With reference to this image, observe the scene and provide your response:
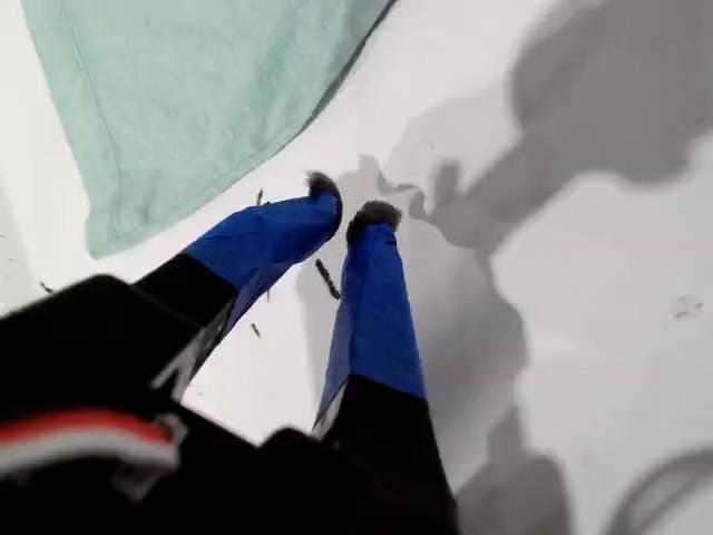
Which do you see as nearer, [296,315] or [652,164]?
[652,164]

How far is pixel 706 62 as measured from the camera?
137 mm

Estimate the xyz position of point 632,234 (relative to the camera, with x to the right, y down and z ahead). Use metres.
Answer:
(0.078, -0.009, 0.154)

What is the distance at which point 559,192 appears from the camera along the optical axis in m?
0.161

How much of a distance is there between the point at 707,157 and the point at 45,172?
1.101 feet

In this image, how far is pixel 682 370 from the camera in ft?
0.509

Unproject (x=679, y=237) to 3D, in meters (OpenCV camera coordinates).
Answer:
(0.088, -0.008, 0.148)

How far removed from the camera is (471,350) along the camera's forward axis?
0.186 m

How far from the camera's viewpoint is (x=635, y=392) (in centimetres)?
16.3

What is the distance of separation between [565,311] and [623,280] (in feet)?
0.062

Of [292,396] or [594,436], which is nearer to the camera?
[594,436]

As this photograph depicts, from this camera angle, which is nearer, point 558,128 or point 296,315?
point 558,128

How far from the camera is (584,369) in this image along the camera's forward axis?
169 mm

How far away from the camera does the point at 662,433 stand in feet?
0.530

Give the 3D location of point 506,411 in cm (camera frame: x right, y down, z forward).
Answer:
(5.1, 4.8, 18.4)

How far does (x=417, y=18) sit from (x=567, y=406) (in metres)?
0.130

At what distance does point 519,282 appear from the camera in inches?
6.80

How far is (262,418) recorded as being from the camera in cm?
24.6

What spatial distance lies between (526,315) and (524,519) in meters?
0.073

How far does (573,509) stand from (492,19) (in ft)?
0.510
